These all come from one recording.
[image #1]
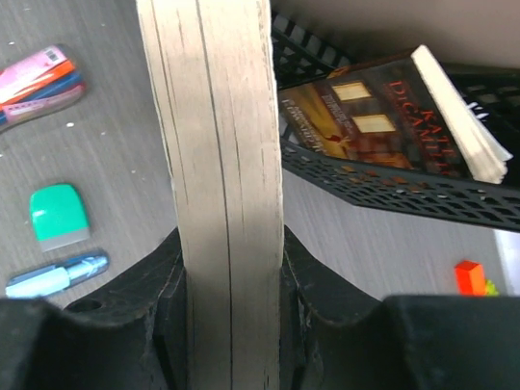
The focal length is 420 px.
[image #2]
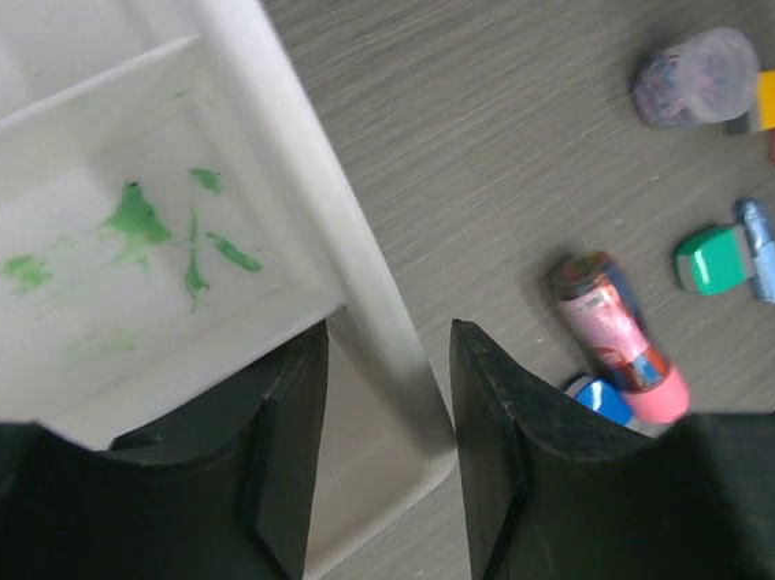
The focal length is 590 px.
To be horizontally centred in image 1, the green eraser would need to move right.
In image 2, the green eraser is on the right.
